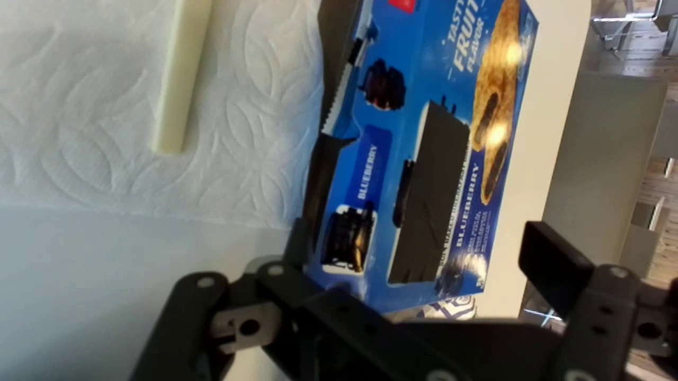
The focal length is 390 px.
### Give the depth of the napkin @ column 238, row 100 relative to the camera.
16.0 cm.

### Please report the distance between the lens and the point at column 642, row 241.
416.8 cm.

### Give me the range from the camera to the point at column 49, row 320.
12.8 cm.

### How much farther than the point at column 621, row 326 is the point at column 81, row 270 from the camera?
4.6 cm.

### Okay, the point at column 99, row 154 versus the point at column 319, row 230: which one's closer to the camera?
The point at column 99, row 154.

